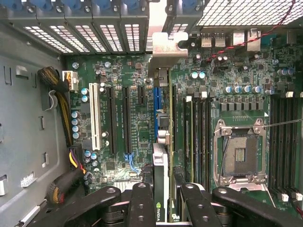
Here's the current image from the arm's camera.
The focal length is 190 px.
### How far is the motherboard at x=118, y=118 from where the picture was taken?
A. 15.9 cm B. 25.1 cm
B

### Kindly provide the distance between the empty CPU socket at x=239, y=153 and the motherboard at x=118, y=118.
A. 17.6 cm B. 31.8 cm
A

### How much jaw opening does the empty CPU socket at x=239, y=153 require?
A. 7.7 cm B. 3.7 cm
A

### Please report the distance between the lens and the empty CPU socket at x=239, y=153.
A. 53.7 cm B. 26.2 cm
B

